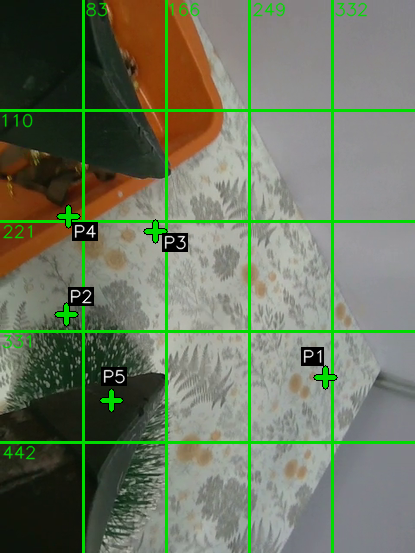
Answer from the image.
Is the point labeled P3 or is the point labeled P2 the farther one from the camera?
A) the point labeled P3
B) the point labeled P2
A)

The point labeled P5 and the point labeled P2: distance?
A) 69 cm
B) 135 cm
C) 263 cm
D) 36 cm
D)

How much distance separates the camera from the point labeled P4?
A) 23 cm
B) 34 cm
B)

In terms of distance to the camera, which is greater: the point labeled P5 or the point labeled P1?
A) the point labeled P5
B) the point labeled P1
B)

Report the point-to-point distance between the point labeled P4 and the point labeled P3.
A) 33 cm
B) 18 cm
B)

